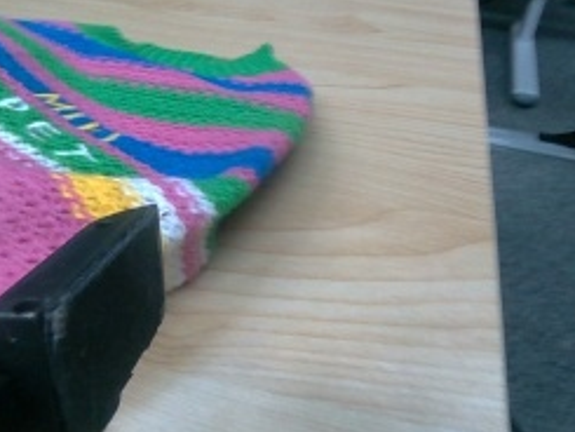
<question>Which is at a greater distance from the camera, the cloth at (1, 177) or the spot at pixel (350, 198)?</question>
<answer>The spot at pixel (350, 198).</answer>
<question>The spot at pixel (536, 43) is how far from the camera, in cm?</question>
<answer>Approx. 151.1cm.</answer>
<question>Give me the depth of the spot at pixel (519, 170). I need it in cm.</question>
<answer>Approx. 105.9cm.</answer>
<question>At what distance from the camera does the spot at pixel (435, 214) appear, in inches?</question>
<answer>Approx. 8.0in.</answer>
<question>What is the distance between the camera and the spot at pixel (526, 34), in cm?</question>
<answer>Approx. 139.9cm.</answer>
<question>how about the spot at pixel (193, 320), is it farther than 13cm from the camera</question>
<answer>Yes.</answer>
